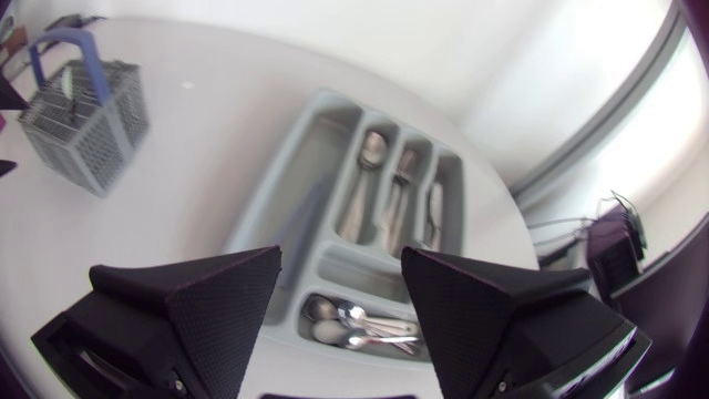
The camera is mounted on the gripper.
distance from camera to the tray seen at (301, 166) ... 360 millimetres
3D dist the tray seen at (301, 166) to the spot at (281, 121) ... 99 millimetres
the spot at (372, 63) range from camera ... 589 millimetres
the spot at (383, 176)–the spot at (372, 63) distance ... 373 millimetres
Euclidean distance the spot at (204, 213) to the spot at (192, 102) ... 216 millimetres
distance camera to the spot at (281, 121) ... 399 millimetres
